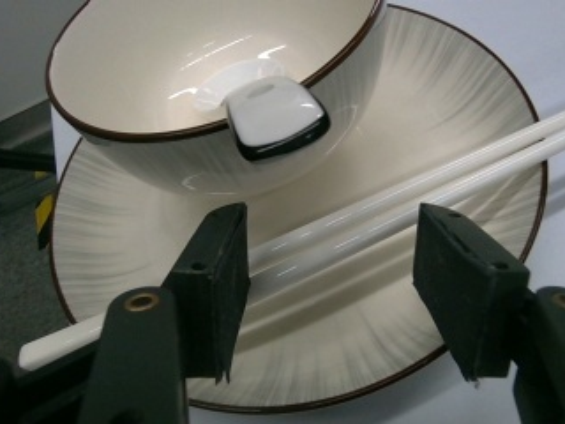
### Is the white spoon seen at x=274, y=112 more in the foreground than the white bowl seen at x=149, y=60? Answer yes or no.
yes

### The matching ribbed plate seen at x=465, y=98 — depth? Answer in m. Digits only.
0.15

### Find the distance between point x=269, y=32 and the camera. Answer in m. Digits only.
0.17

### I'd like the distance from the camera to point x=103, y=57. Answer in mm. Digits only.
149

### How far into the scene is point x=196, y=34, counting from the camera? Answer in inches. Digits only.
7

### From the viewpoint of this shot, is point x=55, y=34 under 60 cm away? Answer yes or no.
no

